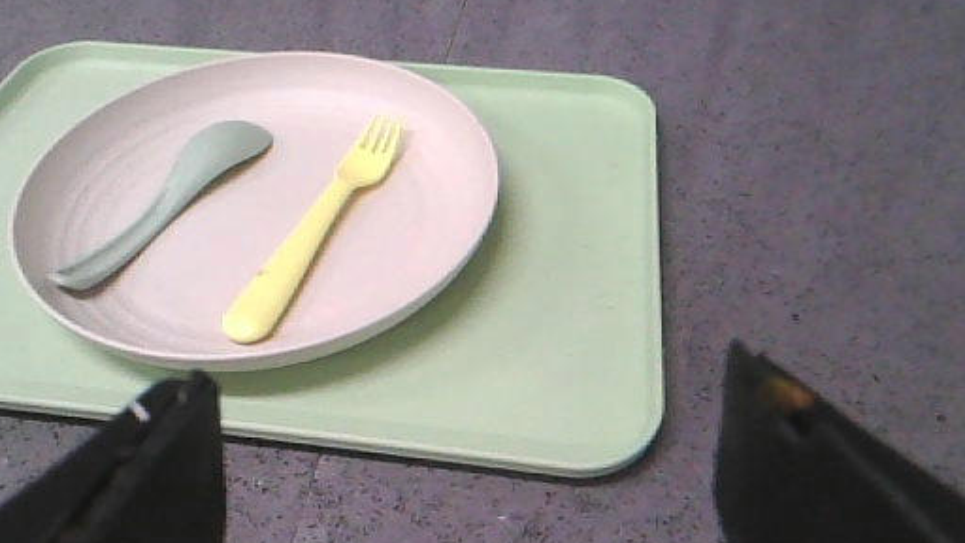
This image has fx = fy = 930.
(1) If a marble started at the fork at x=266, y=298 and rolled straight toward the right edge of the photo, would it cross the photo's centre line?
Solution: yes
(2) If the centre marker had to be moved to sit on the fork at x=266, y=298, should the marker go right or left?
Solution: left
